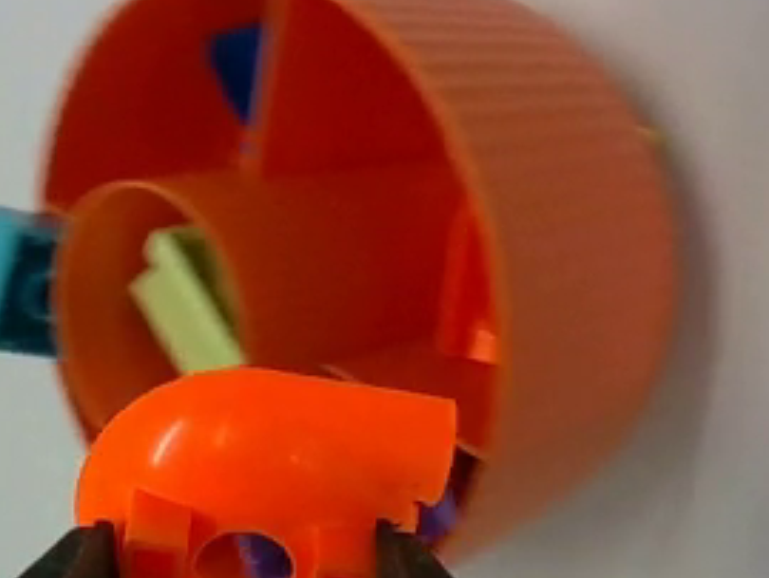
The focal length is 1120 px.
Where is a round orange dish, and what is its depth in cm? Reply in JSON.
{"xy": [568, 155], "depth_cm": 23.8}
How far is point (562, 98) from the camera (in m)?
0.24
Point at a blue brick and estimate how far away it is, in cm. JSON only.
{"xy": [237, 66], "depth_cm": 29.1}
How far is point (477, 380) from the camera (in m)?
0.25
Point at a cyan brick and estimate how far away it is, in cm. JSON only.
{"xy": [7, 274], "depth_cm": 27.4}
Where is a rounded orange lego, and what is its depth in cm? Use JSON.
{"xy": [263, 476], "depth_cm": 14.0}
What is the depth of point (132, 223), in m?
0.26
